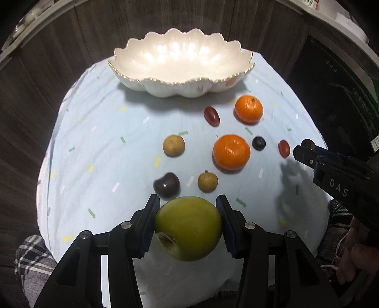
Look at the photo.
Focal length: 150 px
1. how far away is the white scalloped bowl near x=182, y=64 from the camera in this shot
28.1 centimetres
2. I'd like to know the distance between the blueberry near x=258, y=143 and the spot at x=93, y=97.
32.1 centimetres
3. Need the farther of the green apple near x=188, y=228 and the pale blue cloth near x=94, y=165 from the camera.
the pale blue cloth
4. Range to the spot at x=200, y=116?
22.0 centimetres
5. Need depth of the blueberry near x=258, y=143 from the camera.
19.0 centimetres
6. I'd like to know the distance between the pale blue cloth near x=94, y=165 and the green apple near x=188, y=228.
16.7 centimetres
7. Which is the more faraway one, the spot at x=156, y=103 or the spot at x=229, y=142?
the spot at x=156, y=103
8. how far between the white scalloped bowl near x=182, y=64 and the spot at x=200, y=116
16.7 centimetres
